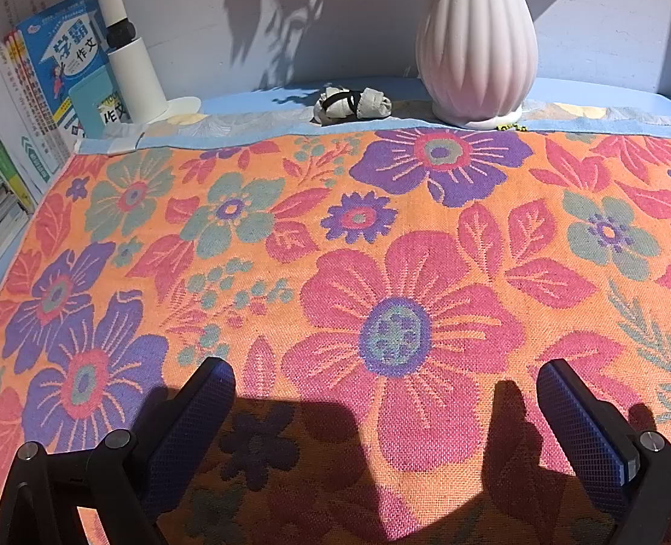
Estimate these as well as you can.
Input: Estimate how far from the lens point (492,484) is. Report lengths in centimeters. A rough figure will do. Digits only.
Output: 10
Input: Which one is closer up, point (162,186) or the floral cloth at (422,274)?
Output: floral cloth at (422,274)
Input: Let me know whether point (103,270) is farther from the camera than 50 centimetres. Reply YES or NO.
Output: NO
